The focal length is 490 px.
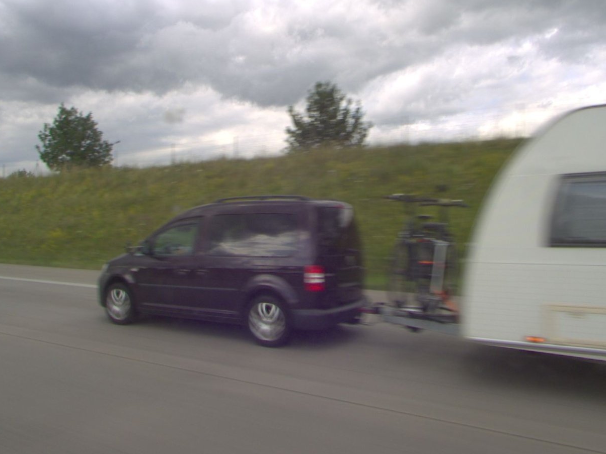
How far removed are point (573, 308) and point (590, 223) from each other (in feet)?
2.30

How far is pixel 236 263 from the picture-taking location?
630 cm

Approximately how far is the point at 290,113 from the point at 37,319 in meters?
25.8

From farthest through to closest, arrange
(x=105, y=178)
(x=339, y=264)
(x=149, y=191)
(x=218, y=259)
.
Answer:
(x=105, y=178)
(x=149, y=191)
(x=218, y=259)
(x=339, y=264)

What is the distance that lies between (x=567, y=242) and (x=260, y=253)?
3404 millimetres

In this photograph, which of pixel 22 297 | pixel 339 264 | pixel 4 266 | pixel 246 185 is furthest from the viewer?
pixel 246 185

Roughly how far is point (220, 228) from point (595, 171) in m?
4.31

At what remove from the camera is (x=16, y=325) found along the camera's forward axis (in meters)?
7.29

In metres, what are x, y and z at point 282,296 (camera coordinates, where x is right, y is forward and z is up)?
(-0.26, 5.90, -0.79)

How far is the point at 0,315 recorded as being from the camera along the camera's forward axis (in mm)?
8080

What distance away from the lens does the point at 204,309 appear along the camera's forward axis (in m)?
6.54

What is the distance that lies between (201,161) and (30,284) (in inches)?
754

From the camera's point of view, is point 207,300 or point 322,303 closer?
point 322,303

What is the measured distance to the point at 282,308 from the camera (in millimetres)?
5917

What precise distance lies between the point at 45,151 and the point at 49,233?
2151cm

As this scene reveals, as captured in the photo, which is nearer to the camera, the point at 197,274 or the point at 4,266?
the point at 197,274

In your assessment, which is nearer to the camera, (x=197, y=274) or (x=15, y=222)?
(x=197, y=274)

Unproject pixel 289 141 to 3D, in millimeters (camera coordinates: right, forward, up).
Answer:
(-924, 32928, 5539)

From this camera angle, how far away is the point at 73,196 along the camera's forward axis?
30.5 m

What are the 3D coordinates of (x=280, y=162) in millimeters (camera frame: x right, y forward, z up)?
(-1233, 26257, 3333)

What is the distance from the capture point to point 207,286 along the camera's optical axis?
6501 millimetres

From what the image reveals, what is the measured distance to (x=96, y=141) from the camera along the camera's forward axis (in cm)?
4482

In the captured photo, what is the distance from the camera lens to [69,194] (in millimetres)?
31593
